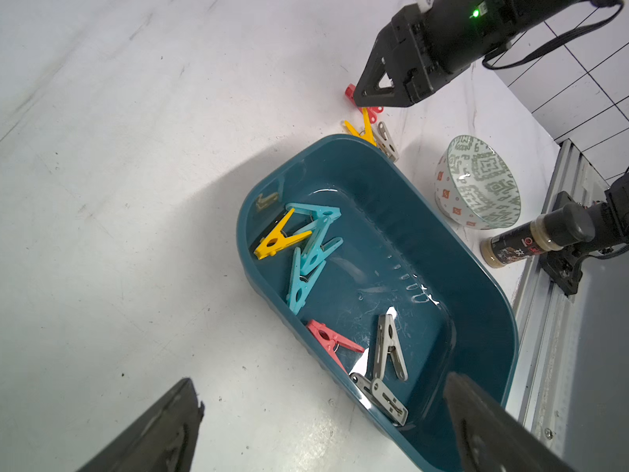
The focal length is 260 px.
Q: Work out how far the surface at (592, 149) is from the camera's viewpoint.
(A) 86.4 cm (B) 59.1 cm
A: B
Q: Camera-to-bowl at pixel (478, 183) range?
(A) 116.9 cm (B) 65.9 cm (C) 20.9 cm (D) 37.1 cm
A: D
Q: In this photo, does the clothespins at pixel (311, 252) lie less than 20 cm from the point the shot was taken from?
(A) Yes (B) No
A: B
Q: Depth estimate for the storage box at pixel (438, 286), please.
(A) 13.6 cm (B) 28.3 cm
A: B
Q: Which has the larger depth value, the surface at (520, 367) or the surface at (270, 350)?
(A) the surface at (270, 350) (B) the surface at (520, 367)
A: B
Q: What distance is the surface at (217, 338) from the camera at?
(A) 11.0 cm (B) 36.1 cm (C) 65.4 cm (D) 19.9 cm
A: D
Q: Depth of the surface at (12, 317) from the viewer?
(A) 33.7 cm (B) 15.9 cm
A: B
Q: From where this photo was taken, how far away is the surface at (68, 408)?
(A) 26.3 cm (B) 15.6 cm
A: B
